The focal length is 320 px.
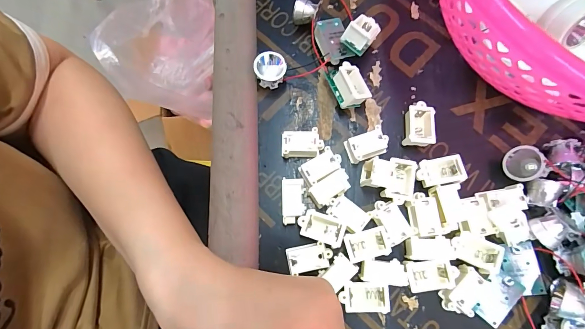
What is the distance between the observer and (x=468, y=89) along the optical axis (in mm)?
236

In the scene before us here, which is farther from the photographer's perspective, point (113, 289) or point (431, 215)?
point (113, 289)

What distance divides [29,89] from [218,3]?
0.146 meters

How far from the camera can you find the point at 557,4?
0.200 metres

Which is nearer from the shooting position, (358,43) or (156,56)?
(358,43)

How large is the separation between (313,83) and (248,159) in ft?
0.252

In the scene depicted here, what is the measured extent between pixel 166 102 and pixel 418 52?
480 mm

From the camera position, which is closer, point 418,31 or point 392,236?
point 392,236

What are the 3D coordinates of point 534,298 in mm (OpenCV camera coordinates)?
(155, 85, 204)

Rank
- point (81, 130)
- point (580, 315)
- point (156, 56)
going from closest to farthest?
1. point (580, 315)
2. point (81, 130)
3. point (156, 56)

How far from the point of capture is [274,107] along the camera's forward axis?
0.239 metres

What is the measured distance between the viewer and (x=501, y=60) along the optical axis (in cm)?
17.4

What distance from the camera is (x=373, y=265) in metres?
0.198

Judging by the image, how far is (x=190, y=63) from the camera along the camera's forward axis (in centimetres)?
60.0

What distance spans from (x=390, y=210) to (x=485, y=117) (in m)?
0.102

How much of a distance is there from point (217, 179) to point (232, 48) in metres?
0.099

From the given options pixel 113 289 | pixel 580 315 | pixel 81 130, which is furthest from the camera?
pixel 113 289

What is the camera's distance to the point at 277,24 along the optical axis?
25.5cm

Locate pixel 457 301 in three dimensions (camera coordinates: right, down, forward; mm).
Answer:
(100, 83, 194)

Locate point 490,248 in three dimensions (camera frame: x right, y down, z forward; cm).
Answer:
(12.4, 5.3, 20.1)

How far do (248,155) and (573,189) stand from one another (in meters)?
0.209

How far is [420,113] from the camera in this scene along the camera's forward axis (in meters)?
0.224

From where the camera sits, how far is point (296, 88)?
241mm
